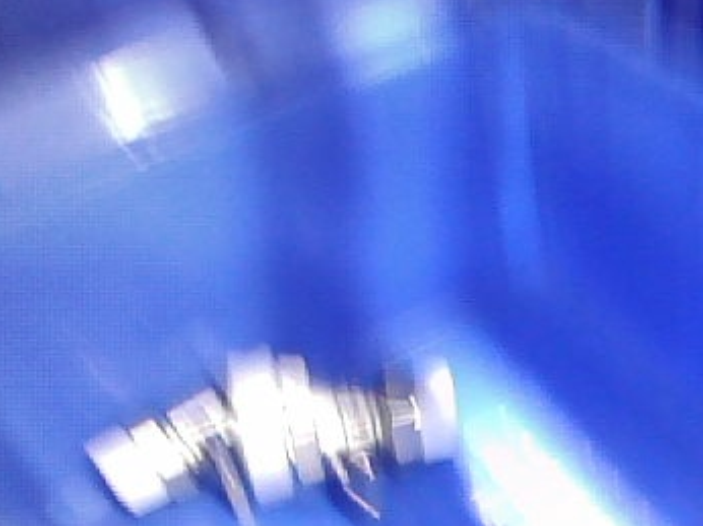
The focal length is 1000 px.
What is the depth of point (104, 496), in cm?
47.0
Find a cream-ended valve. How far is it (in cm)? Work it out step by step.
Pixel: (269, 433)
Edge pixels: (94, 464), (456, 412)
Size in pixels = sqrt((456 - 94)^2 + (464 - 412)^2) = 366 px
Physical size: about 17.0 cm
Distance from the camera = focal length * physical size / size in pixels = 1000 * 17.0 / 366 = 46.4 cm
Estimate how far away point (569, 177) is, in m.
0.473
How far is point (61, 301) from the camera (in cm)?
43.8
